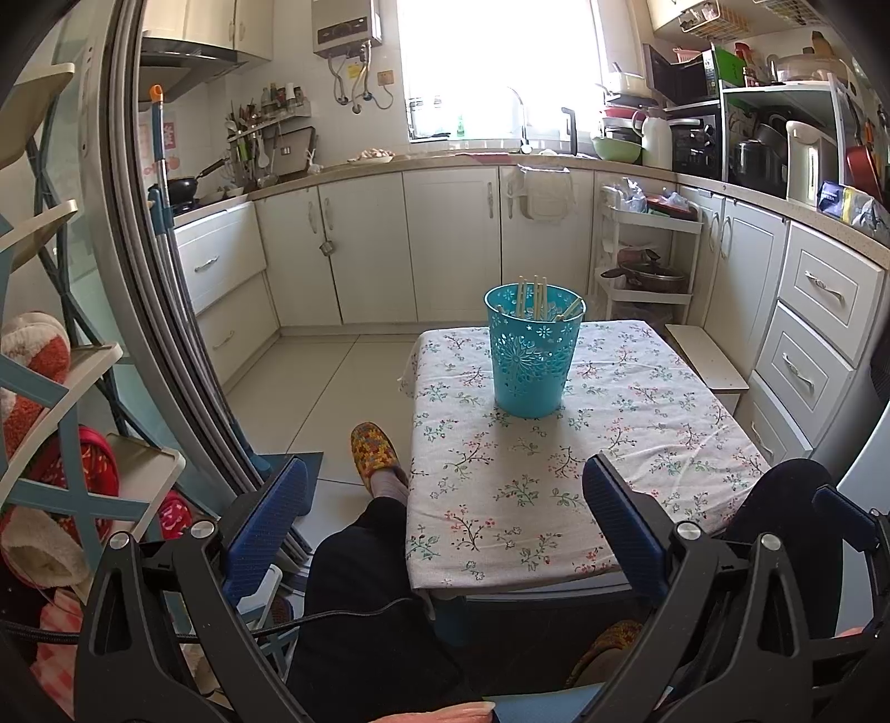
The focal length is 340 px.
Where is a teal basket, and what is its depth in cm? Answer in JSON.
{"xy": [533, 355], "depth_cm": 40.9}
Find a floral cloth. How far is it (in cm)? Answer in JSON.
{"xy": [499, 513], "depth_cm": 33.9}
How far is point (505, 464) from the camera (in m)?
0.402
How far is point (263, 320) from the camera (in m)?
1.486
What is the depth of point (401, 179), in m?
1.194
